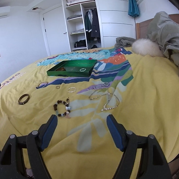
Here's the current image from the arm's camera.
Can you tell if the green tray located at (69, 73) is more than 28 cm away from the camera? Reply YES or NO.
YES
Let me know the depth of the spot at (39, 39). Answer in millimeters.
1968 mm
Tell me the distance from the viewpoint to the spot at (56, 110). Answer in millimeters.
265 mm
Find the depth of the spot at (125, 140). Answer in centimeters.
6 cm
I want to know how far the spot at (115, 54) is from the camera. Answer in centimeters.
74 cm
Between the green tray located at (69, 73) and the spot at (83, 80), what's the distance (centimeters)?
11 cm
